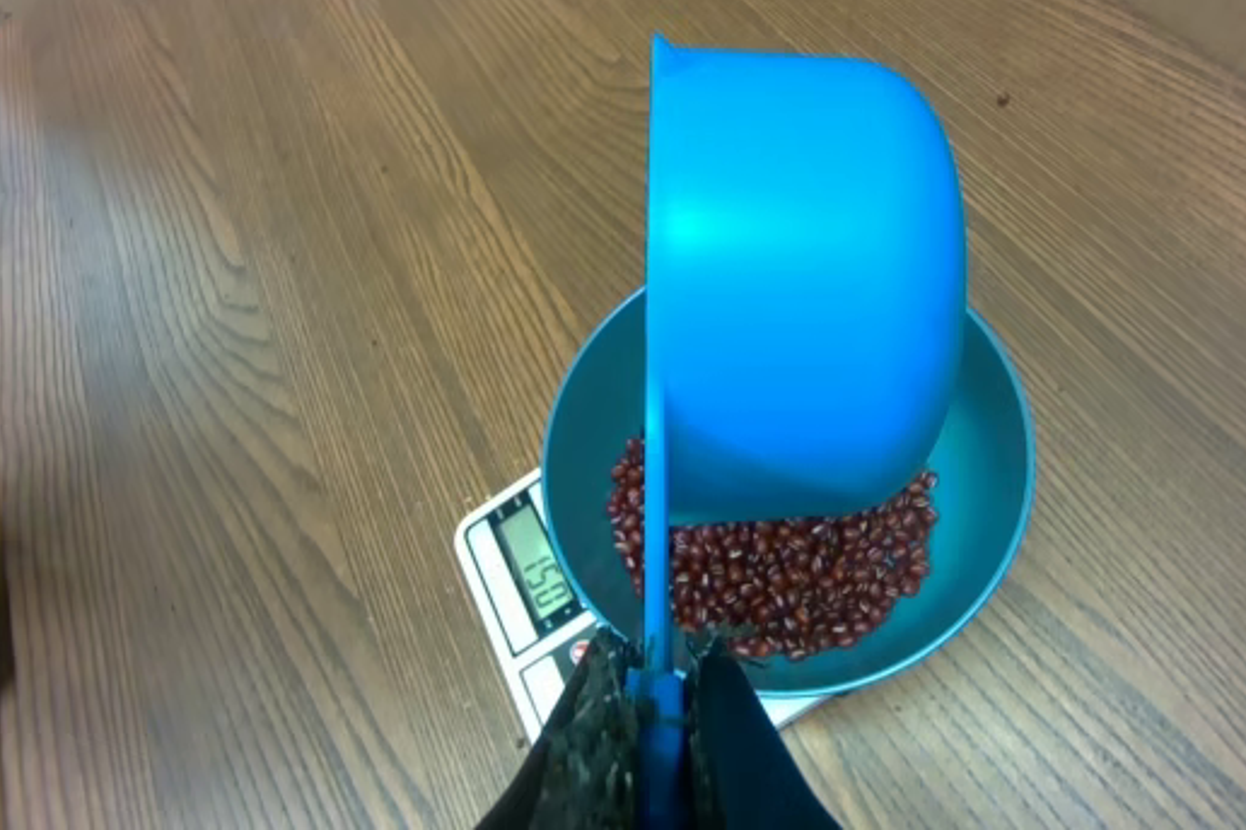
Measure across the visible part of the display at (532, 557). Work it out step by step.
True span ≈ 4.9 cm
Endpoints: (513, 514), (555, 609)
Span in pixels = sqrt((555 - 513)^2 + (609 - 514)^2) = 104 px
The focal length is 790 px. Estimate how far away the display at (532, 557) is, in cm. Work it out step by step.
Distance = focal length * true span / span in pixels = 790 * 4.9 / 104 = 37.2 cm
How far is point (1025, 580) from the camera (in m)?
0.329
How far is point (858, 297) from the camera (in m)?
0.099
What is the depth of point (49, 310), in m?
0.531
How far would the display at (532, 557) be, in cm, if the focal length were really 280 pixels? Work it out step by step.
Distance = focal length * true span / span in pixels = 280 * 4.9 / 104 = 13.2 cm
